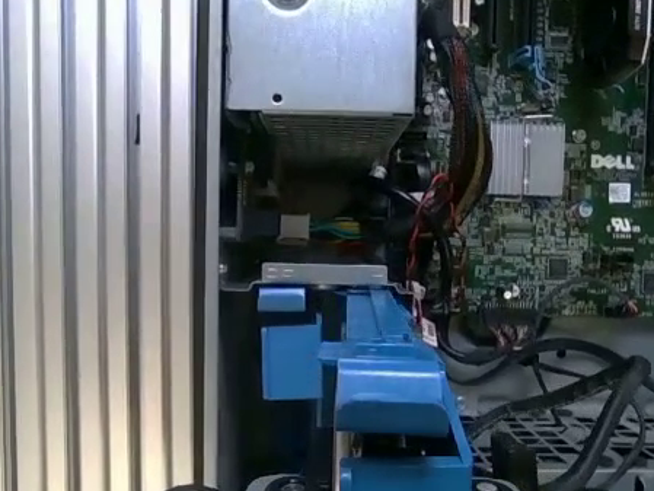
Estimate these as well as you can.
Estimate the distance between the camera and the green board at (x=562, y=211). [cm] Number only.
34.0
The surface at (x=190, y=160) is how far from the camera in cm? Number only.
36.5
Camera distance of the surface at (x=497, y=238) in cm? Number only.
33.8
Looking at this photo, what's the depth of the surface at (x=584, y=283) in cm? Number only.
34.0
